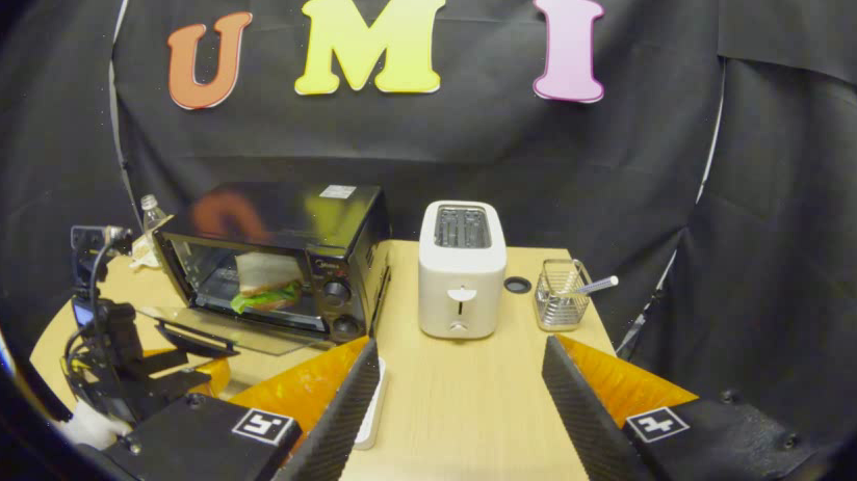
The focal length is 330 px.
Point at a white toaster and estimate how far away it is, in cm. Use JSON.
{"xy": [460, 265], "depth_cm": 39.5}
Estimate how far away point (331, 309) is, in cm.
37.5
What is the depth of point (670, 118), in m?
0.633
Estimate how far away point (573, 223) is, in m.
0.780
